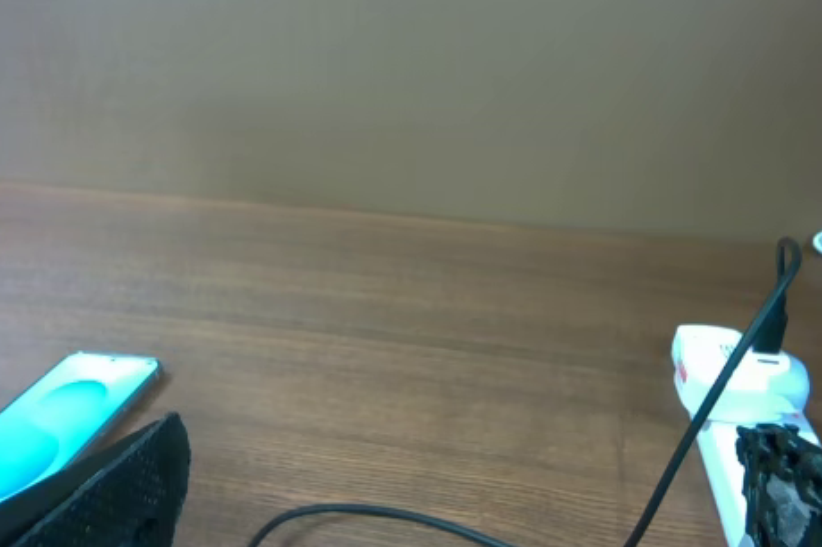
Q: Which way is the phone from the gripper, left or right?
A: left
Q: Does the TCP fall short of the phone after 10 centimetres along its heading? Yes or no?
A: yes
